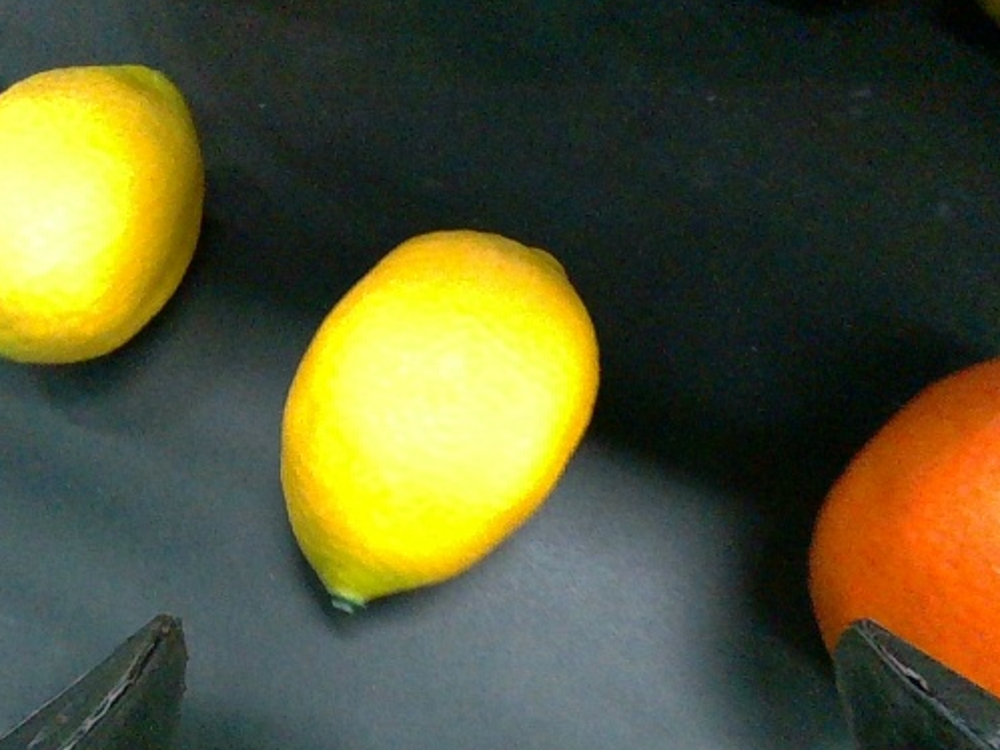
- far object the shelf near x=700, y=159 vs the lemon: The shelf
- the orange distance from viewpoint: 5.3 in
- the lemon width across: 3.1 in
